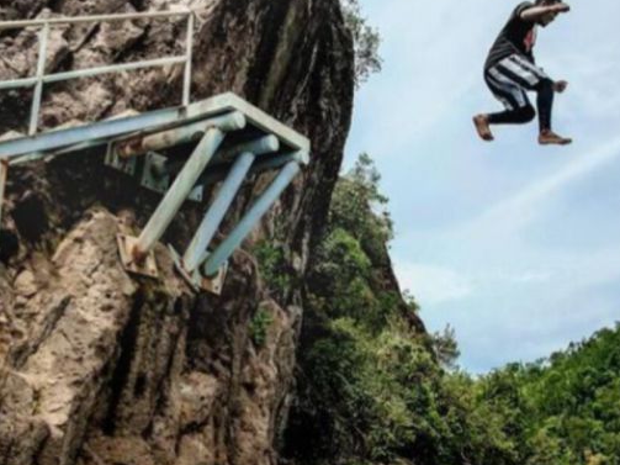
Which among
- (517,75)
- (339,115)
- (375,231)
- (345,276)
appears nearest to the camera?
(517,75)

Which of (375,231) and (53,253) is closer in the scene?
(53,253)

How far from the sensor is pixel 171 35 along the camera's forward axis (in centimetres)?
1294

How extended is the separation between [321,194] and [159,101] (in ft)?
36.9

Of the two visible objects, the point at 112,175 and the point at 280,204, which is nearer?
the point at 112,175

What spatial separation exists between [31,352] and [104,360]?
966 millimetres

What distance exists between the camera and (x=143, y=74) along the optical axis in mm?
12165

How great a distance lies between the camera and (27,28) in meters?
11.6

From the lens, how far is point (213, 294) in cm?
1299

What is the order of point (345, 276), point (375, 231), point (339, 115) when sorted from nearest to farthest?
point (339, 115), point (345, 276), point (375, 231)

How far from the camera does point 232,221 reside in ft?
50.1

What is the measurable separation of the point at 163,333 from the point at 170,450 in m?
1.63

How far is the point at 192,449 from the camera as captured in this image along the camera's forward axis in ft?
37.7

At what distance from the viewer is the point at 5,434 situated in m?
8.16

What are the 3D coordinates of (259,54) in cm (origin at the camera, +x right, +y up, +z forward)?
(-108, 371, 1628)

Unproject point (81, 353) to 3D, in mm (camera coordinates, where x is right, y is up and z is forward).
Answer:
(-2747, -1447, 9283)

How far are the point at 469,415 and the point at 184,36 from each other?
3255cm

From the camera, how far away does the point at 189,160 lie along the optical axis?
417 inches

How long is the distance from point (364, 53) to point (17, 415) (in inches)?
983

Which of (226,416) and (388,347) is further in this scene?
(388,347)

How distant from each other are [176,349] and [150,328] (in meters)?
0.92

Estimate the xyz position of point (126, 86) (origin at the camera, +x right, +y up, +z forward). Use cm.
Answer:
(-285, 225, 1188)

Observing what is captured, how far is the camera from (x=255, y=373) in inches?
600
